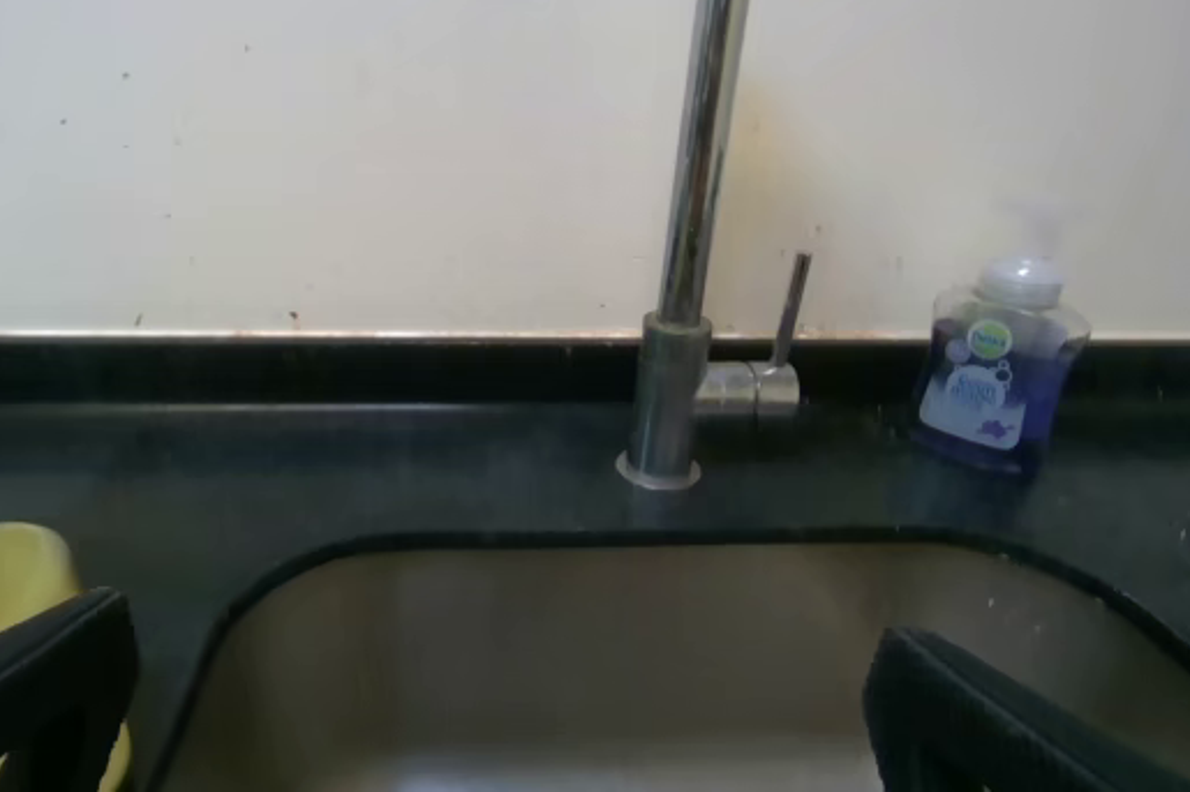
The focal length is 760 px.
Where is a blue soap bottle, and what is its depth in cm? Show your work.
Location: (1008, 377)
Edges: (957, 458), (1036, 256)
Size in pixels = sqrt((1036 - 957)^2 + (458 - 256)^2) = 217 px
Physical size ≈ 12.5 cm
Depth = focal length * physical size / size in pixels = 760 * 12.5 / 217 = 43.8 cm
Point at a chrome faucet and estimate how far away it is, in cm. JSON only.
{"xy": [694, 238], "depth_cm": 37.7}
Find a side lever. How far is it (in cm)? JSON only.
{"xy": [793, 308], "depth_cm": 42.5}
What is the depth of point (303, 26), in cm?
41.6
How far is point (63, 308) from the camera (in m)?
0.476
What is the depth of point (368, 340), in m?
0.483
